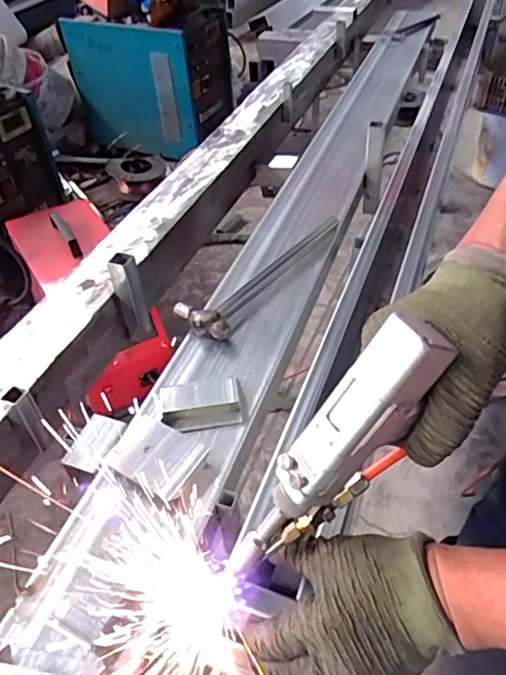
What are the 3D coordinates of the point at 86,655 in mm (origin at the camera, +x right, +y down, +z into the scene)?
(-149, 284, 494)

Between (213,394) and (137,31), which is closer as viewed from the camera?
(213,394)

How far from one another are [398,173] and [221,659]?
70.6 centimetres

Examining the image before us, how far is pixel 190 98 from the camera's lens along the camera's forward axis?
2.23 m

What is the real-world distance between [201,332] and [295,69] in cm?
96.0

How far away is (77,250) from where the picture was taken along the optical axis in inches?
61.16

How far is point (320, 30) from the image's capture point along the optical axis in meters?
1.63

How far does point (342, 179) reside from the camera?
3.584 ft

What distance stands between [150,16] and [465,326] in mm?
2234

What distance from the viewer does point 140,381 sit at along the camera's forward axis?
158.1 cm

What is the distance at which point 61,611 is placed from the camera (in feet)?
1.74

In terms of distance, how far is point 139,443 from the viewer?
64.8 centimetres

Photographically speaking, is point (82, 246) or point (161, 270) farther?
point (82, 246)

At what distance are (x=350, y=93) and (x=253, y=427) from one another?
3.467 ft

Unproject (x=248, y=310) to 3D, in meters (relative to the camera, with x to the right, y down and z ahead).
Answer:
(-0.006, -0.042, 0.836)

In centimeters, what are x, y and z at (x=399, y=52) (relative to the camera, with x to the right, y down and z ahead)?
(43.6, -84.7, 161.0)

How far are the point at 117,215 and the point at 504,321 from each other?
7.287 feet

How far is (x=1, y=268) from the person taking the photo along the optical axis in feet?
6.12

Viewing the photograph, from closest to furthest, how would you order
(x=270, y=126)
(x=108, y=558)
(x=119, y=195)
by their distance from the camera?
1. (x=108, y=558)
2. (x=270, y=126)
3. (x=119, y=195)

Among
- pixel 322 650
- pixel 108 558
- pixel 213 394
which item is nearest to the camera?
pixel 322 650

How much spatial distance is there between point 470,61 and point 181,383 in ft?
3.24

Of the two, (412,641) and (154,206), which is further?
(154,206)

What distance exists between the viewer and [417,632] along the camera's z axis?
1.161ft
